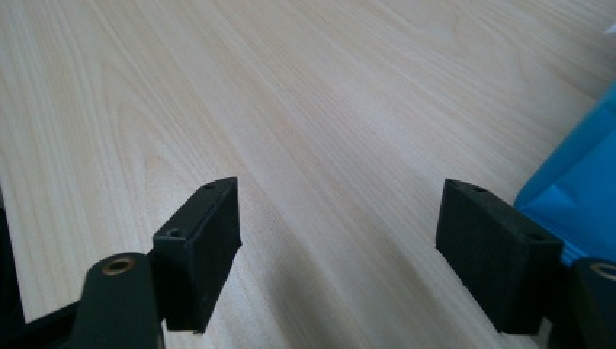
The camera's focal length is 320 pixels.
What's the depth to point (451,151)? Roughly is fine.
Roughly 5in from the viewpoint.

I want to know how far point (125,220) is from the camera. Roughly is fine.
It's roughly 5in from the lens.

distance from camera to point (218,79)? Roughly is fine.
Looks like 7in.

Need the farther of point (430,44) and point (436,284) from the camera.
Point (430,44) is further away.

